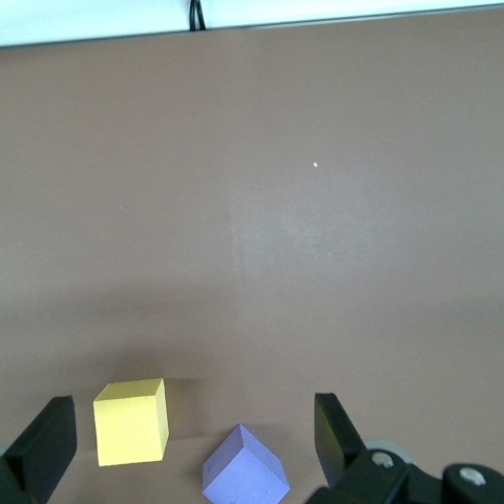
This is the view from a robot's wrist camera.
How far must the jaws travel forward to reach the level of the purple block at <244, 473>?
Approx. 20.1 centimetres.
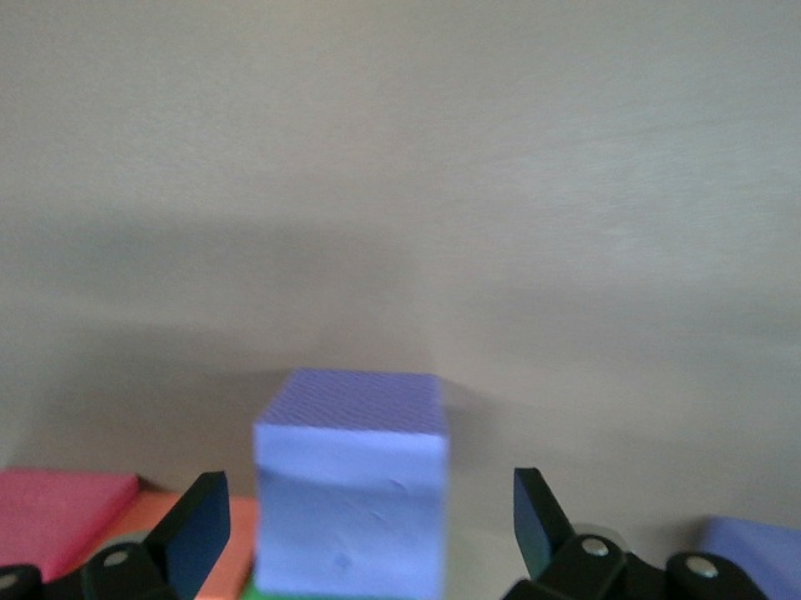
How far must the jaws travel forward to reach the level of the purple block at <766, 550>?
Approx. 2.9 centimetres.
